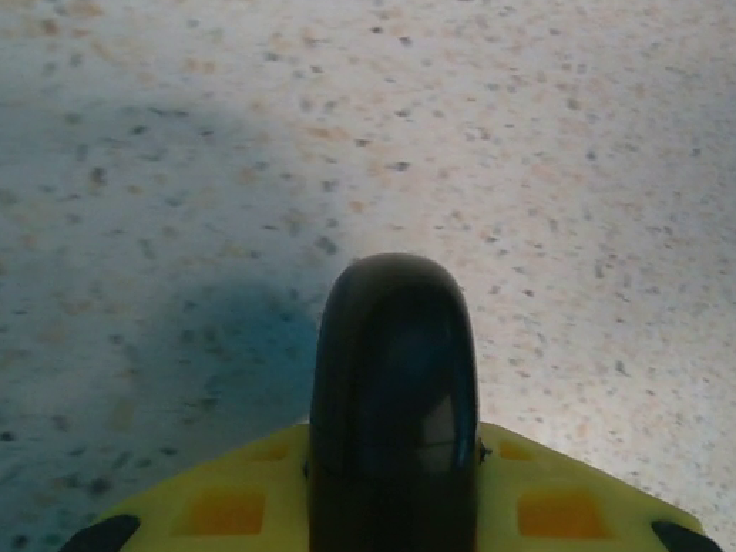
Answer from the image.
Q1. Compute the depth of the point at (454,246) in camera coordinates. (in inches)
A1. 5.4 in

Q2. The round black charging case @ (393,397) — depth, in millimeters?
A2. 66 mm

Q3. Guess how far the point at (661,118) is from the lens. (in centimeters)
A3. 20.0 cm

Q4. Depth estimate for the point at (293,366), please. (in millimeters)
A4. 111 mm

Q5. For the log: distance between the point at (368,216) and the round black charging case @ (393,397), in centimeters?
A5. 6.3 cm

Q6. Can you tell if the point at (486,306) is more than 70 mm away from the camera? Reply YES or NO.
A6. YES

